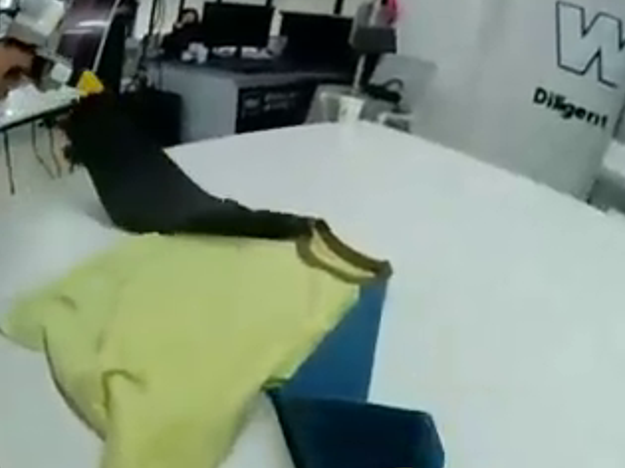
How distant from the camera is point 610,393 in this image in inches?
13.01

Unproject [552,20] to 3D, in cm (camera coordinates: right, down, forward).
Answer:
(141.7, -143.9, 212.5)

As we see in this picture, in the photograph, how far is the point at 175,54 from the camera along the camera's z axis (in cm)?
282.3

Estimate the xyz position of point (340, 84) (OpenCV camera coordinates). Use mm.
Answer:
(147, -1016, 2731)

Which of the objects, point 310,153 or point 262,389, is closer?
point 262,389

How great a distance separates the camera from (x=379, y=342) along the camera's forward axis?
39.2 cm

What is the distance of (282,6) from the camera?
4.17 meters

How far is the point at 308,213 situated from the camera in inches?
25.12

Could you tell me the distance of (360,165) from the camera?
2.907 ft

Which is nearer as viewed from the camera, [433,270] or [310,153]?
[433,270]

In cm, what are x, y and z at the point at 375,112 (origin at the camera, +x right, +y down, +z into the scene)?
(33.1, -68.9, 227.6)

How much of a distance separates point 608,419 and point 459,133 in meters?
2.50

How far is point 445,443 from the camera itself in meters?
0.29

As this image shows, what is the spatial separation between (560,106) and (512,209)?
2.01 metres

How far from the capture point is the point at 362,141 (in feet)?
3.50

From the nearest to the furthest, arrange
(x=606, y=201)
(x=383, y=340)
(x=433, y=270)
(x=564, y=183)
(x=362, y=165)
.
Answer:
(x=383, y=340), (x=433, y=270), (x=362, y=165), (x=606, y=201), (x=564, y=183)

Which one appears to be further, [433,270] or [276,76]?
[276,76]

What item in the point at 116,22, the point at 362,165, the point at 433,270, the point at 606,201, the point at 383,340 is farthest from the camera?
the point at 116,22

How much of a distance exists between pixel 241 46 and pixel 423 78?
1467mm

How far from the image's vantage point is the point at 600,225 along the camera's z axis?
31.42 inches

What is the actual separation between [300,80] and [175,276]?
234.7 centimetres

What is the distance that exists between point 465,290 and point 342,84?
2512mm

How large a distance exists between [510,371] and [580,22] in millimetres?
2641
